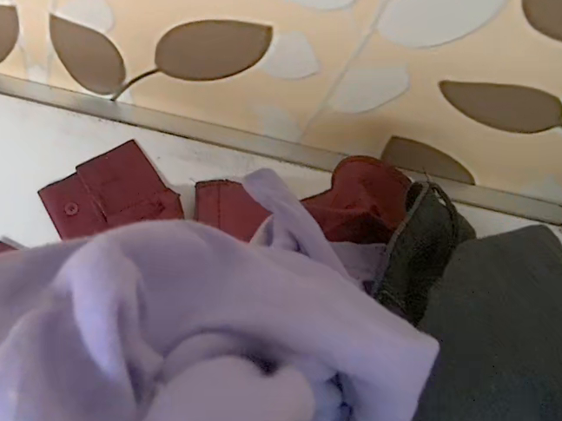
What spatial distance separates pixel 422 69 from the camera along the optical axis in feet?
1.697

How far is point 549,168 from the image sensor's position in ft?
2.027

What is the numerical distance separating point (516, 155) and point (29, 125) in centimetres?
45.3

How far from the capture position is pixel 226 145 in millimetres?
578

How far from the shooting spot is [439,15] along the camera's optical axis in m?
0.470

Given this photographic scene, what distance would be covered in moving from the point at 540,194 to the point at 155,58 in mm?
394

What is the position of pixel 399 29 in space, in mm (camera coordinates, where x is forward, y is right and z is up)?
(482, 88, 136)

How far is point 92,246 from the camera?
8.7 cm

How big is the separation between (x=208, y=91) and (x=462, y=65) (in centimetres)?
21.4

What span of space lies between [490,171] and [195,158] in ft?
0.921

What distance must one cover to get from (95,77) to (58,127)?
59mm

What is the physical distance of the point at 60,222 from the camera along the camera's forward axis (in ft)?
1.556

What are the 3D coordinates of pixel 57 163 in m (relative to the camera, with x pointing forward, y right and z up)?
(0.509, -0.206, 0.039)

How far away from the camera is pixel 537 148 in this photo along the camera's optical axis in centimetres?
59.3

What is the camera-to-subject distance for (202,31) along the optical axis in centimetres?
49.1

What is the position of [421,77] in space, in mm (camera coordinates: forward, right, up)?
(525, 112, 108)

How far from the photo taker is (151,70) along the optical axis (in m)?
0.534
